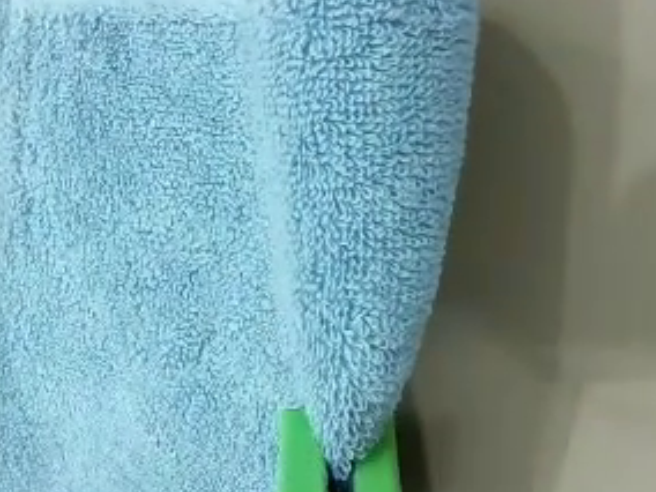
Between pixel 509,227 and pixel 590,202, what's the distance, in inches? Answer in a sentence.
Between pixel 509,227 and pixel 590,202, the distance is 0.8 inches.
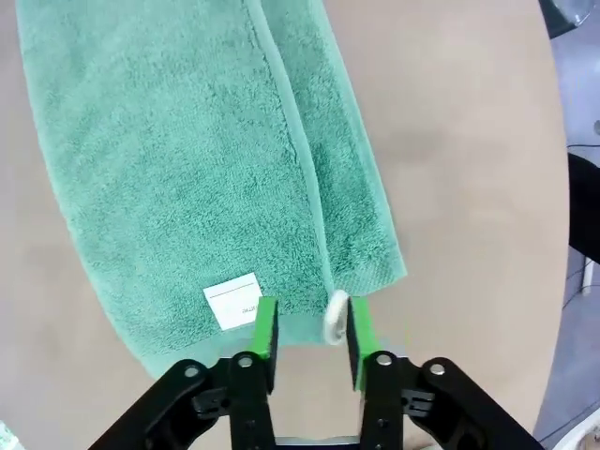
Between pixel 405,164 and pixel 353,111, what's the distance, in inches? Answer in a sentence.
Between pixel 405,164 and pixel 353,111, the distance is 1.7 inches.
